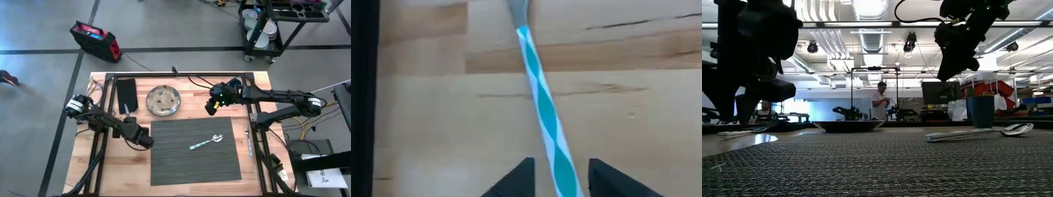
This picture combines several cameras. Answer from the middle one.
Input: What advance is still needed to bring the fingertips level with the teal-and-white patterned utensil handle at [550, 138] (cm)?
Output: 2.5 centimetres
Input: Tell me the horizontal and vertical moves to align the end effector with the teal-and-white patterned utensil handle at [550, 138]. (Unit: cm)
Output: left 0.5 centimetres, then up 0.4 centimetres
